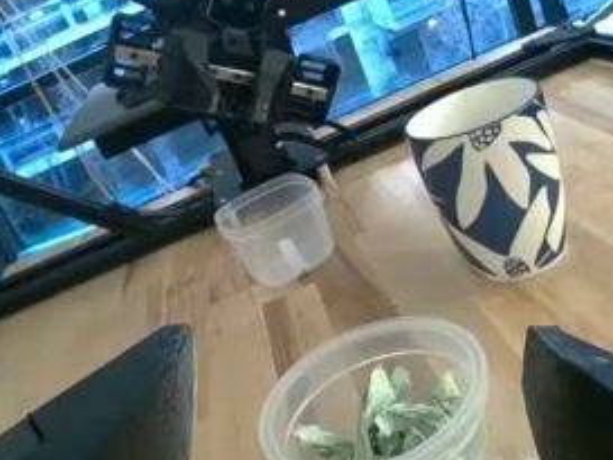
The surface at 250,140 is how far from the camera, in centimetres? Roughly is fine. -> 71
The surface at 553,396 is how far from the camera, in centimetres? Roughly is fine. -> 10
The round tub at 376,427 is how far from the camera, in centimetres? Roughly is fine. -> 33
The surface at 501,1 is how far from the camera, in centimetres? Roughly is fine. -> 286
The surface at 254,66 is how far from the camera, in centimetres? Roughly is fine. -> 57
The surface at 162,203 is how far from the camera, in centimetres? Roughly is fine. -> 85
